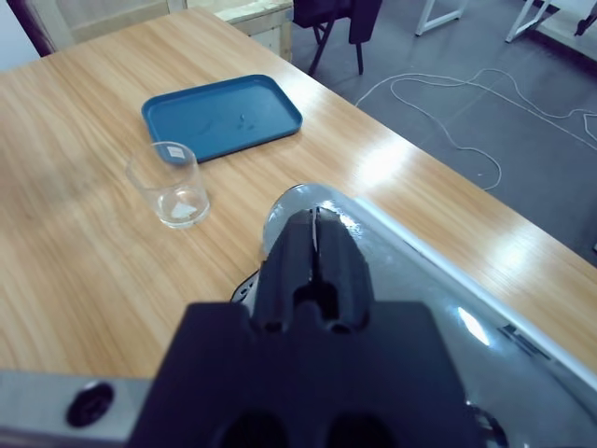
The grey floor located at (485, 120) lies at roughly 1815 mm from the camera.
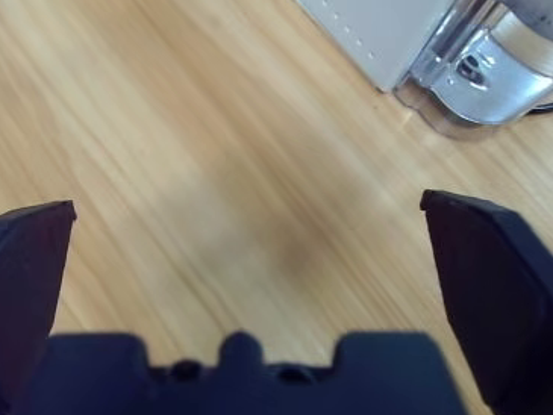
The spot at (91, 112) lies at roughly 291 mm from the camera.
